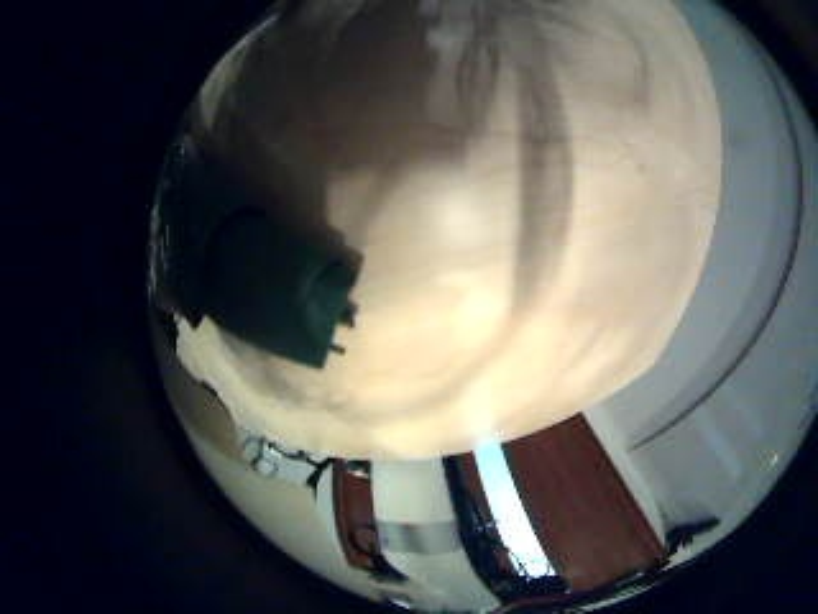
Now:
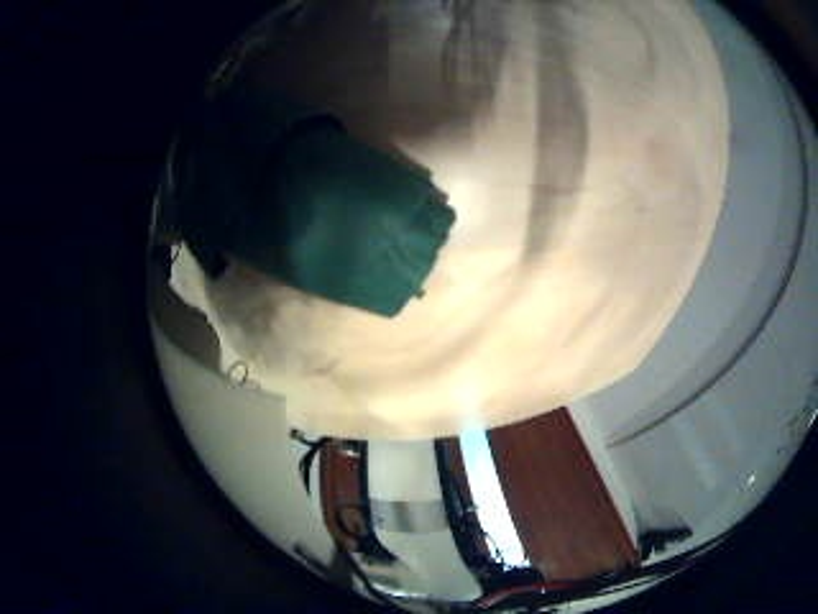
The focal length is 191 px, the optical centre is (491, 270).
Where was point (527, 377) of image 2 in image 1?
[540, 387]
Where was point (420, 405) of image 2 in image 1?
[427, 424]
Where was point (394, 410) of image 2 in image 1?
[400, 431]
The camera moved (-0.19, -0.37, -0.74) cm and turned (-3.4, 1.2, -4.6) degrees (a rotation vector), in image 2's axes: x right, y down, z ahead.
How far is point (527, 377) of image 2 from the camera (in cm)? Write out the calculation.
In image 1: (540, 387)
Lens distortion: too large to triangulate
Estimated depth ≈ 11.5 cm
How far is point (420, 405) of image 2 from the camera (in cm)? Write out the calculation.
In image 1: (427, 424)
Lens distortion: too large to triangulate
Estimated depth ≈ 10.7 cm
